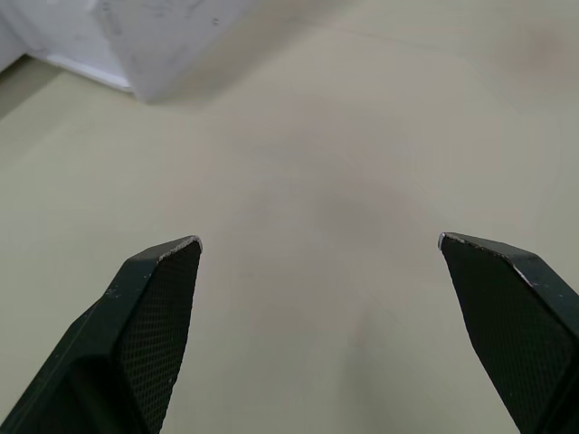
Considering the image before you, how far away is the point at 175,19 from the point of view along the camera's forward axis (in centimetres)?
23.5

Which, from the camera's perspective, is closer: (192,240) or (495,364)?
(495,364)

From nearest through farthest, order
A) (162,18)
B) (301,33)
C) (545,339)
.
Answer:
(545,339), (162,18), (301,33)

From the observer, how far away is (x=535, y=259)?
72mm

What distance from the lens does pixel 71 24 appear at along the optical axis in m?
0.22

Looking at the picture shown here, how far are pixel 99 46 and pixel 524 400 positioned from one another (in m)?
0.27

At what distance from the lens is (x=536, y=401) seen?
63 millimetres

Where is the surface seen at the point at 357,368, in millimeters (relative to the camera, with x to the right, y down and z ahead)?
(20, 46, 105)

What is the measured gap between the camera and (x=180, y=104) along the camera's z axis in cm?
24.0

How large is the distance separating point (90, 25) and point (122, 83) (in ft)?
0.12

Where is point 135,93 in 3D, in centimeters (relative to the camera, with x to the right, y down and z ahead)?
(-10.4, -8.0, 23.6)

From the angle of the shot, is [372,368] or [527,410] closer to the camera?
[527,410]

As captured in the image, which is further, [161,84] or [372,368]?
[161,84]

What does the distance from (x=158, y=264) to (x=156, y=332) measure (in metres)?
0.01

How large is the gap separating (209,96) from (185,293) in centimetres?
18.5

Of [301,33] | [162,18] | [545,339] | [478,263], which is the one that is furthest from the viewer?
[301,33]

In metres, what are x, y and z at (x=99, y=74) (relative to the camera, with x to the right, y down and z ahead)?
(-0.132, -0.095, 0.243)

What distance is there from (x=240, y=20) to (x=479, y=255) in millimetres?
278

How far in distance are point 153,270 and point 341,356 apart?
0.07 metres

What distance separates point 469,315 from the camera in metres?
0.09

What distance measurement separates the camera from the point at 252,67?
0.829 feet

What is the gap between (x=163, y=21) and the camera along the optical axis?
0.23 metres

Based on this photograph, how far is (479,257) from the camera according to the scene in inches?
3.22
